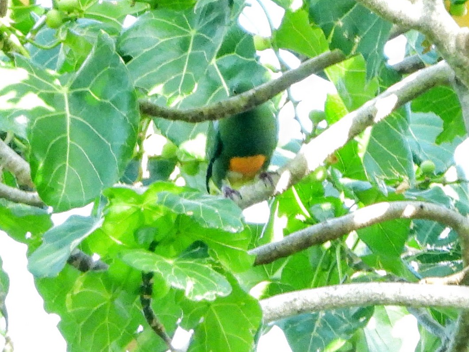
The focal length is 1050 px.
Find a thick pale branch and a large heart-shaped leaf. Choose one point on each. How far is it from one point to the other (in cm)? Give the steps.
Thick pale branch: at (356, 224), depth ≈ 113.4 cm
Large heart-shaped leaf: at (173, 48), depth ≈ 116.7 cm
Offset in the image plane ≈ 27.8 cm
Depth offset = 116.7 - 113.4 = 3.3 cm
Total distance = sqrt(offset in the image plane^2 + depth offset^2) = sqrt(27.8^2 + 3.3^2) = 28.0 cm
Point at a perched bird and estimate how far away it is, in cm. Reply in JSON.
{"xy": [241, 146], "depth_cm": 155.0}
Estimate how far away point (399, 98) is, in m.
1.120
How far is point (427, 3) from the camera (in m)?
0.872
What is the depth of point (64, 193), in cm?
100.9
